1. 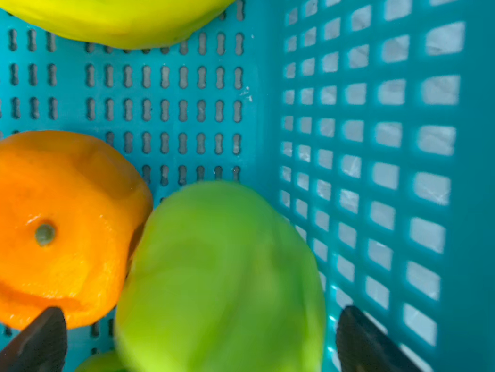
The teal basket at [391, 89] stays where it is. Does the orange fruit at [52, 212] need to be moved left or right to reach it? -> right
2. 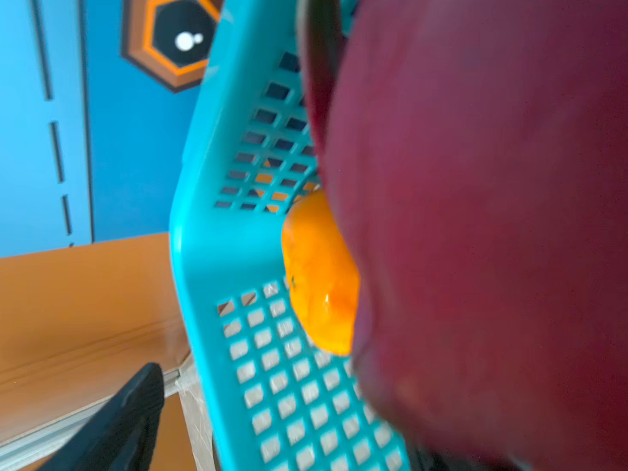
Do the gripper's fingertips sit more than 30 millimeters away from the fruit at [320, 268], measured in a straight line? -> yes
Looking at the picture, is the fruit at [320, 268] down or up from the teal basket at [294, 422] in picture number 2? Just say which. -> up
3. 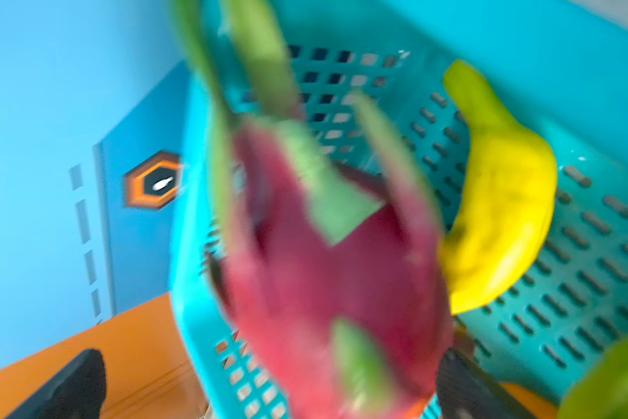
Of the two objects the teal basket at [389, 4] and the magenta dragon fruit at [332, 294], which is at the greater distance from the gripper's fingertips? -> the teal basket
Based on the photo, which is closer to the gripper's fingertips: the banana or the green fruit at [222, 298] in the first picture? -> the green fruit
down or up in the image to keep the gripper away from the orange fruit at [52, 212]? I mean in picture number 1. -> down
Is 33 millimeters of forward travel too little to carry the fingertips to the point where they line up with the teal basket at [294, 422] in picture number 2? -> no
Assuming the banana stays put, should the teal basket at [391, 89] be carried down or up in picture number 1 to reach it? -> up
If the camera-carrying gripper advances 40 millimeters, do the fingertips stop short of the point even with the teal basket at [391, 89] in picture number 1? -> no
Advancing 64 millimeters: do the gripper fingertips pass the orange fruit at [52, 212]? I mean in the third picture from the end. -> yes
